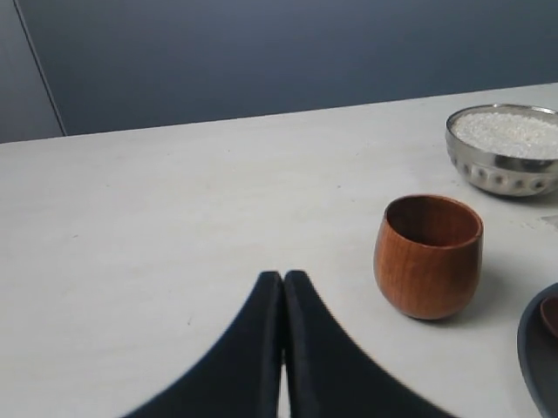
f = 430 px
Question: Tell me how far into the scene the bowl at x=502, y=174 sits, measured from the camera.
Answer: 41.4 centimeters

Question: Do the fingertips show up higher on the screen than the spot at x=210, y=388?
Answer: yes

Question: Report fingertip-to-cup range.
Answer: 19.7 centimeters

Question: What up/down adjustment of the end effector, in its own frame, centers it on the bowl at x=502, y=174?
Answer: down by 6.0 centimeters

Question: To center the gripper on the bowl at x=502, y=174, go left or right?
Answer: right

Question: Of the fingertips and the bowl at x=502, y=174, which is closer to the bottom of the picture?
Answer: the fingertips

